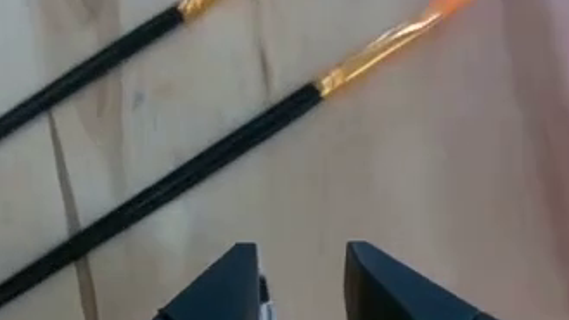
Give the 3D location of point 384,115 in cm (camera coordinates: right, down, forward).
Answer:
(2.5, -1.1, 14.5)

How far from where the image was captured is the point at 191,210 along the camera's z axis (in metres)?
0.141

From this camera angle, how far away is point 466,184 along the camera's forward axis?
0.145 meters

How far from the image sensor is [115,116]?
14.1 cm

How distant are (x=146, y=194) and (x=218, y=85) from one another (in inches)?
1.30

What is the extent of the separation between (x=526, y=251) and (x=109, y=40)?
0.389 ft

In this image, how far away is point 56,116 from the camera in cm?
14.0

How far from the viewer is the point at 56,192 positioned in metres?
0.139

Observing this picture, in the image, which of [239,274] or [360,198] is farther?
[360,198]

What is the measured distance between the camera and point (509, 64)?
0.147m

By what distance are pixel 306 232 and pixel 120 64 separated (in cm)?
6.3

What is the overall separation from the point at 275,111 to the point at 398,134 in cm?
3.2

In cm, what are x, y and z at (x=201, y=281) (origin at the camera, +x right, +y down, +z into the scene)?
(-1.3, 1.9, 8.6)

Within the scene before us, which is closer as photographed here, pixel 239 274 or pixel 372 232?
pixel 239 274

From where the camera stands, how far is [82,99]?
14.1 centimetres

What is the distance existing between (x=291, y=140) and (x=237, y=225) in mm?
25

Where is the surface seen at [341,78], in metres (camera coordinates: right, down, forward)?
(0.014, -0.021, 0.144)

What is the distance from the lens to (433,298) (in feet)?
0.268

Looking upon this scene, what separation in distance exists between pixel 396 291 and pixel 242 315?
2.4cm

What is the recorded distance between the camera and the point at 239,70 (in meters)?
0.143
